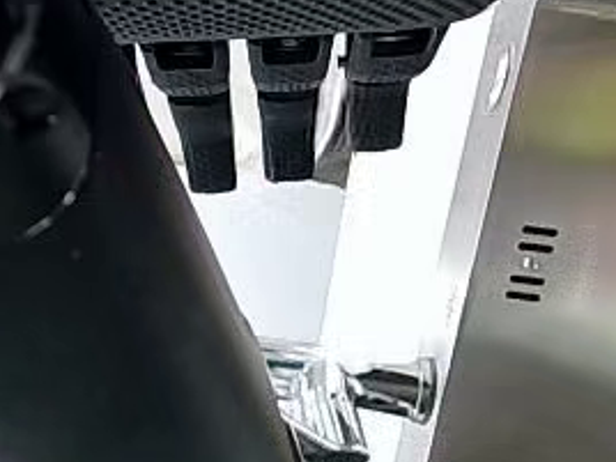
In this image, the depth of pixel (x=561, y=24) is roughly 38.5 cm.
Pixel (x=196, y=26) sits 9.6 cm from the camera.
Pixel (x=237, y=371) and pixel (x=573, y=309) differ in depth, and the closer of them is pixel (x=237, y=371).
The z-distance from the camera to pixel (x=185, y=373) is 6.5 cm.
